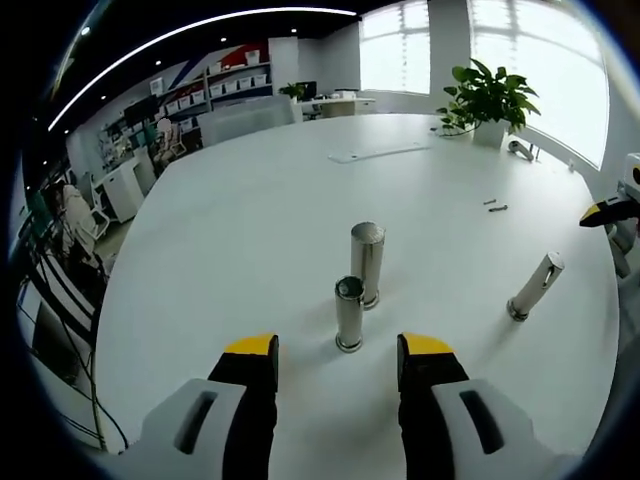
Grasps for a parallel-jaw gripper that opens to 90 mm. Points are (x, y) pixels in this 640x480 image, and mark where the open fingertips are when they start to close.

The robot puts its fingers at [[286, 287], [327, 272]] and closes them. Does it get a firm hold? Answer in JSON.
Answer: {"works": false, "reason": "misses"}

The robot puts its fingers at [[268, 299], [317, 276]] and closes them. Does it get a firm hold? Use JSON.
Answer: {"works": false, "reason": "misses"}

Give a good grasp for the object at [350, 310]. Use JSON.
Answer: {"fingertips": [[318, 318], [381, 318]]}

